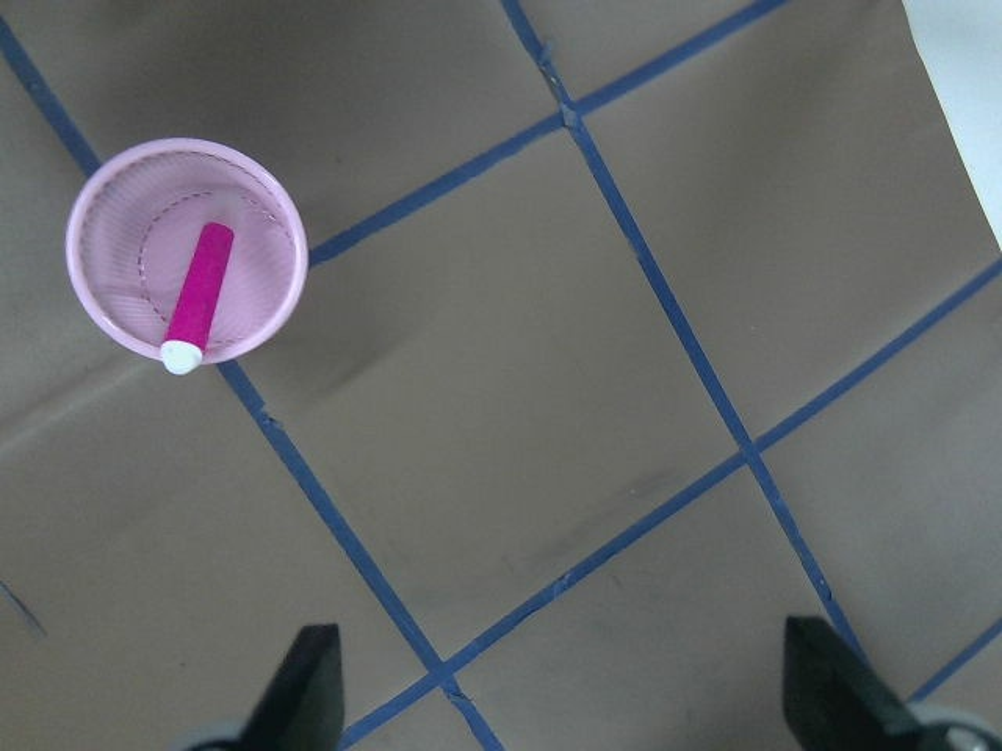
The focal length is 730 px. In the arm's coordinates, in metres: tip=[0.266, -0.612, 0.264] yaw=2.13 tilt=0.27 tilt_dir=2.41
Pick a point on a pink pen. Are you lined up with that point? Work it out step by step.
Pink pen: at (182, 351)
Going straight down, the gripper lands at: (406, 461)
Gap right in the picture ≈ -0.098 m
Gap up in the picture ≈ 0.066 m
Picture right, in the arm's axes = (cos(yaw), sin(yaw)) = (cos(2.13), sin(2.13)) = (-0.531, 0.848)
Picture up, in the arm's axes = (-sin(yaw), cos(yaw)) = (-0.848, -0.531)
Move = gap right · picture right + gap up · picture up = -0.098 · (-0.531, 0.848) + 0.066 · (-0.848, -0.531) = (-0.004, -0.118) m
New position = tip + move = (0.266, -0.612) + (-0.004, -0.118) = (0.262, -0.730) m
Distance to move = √((-0.004)² + (-0.118)²) = 0.118 m
Lined up (within 0.02 m)? 0.118 ≥ 0.02, so no
